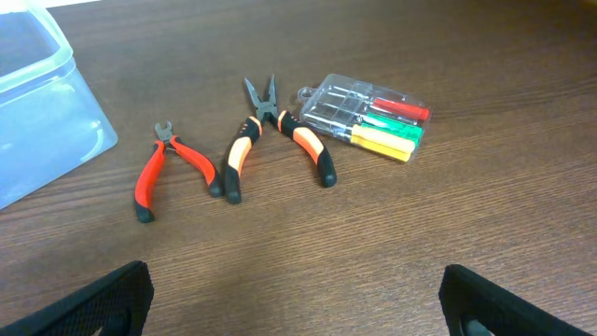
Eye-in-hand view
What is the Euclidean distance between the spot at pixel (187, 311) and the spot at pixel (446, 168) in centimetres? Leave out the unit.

23.5

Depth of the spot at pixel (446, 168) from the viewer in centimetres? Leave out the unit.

26.6

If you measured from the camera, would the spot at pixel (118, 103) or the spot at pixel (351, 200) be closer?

spot at pixel (351, 200)

